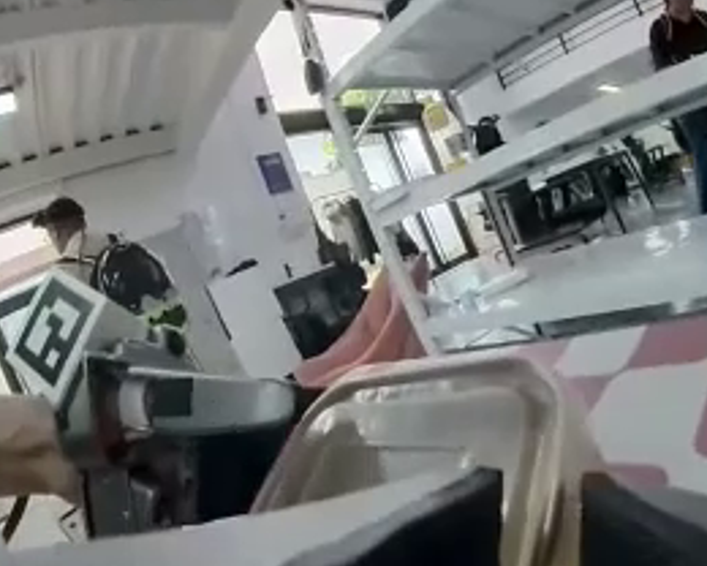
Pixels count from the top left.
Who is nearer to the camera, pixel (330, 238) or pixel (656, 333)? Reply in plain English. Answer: Measured from the camera, the closer of pixel (330, 238) and pixel (656, 333) is pixel (656, 333).
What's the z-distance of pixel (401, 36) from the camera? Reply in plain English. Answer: From where the picture was taken, pixel (401, 36) is about 3.4 feet away.
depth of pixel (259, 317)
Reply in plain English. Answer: Measured from the camera, pixel (259, 317) is 14.7 feet away.
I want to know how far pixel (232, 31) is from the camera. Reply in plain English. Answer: The depth of pixel (232, 31) is 9.5 feet.
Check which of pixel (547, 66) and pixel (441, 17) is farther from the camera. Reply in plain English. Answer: Between pixel (547, 66) and pixel (441, 17), the greater distance from the camera belongs to pixel (547, 66).
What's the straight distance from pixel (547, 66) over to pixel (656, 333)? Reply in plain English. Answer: Going straight from pixel (547, 66) to pixel (656, 333) covers 26.9 feet.
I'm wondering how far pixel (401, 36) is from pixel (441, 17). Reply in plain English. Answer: Going straight from pixel (441, 17) to pixel (401, 36) covers 0.4 feet.
